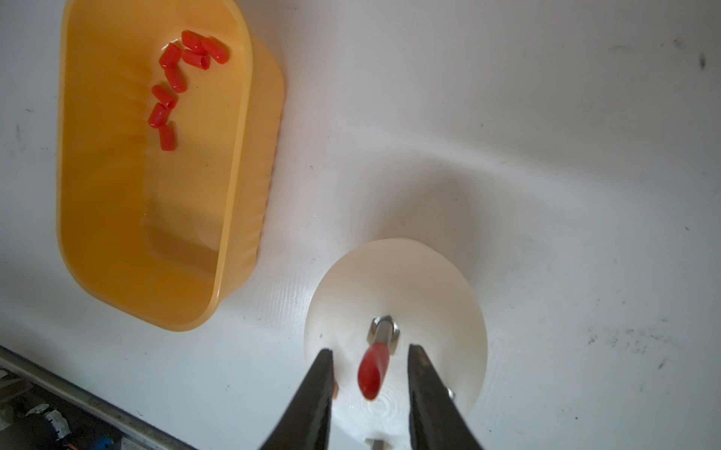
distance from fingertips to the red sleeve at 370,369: 6 millimeters.
